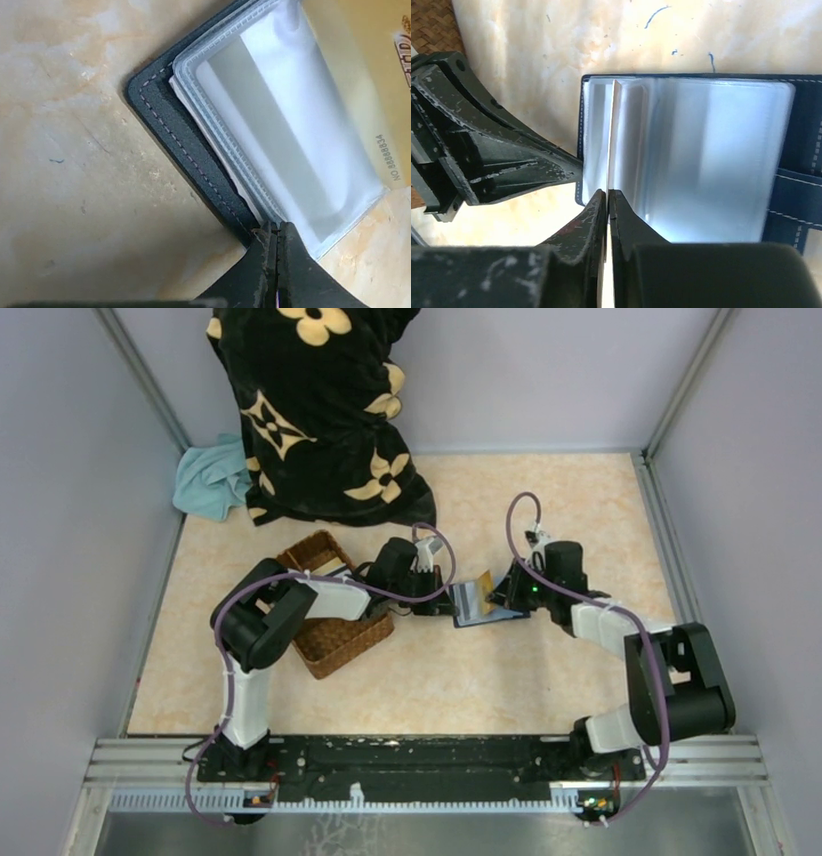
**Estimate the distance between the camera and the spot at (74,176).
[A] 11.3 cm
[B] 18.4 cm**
[A] 11.3 cm

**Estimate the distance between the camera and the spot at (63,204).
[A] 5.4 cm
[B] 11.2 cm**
[B] 11.2 cm

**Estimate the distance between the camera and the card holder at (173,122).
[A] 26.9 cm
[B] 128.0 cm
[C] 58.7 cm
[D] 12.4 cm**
[D] 12.4 cm

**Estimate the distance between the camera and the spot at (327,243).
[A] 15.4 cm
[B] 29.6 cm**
[A] 15.4 cm

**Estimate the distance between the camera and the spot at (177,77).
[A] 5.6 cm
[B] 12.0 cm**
[B] 12.0 cm

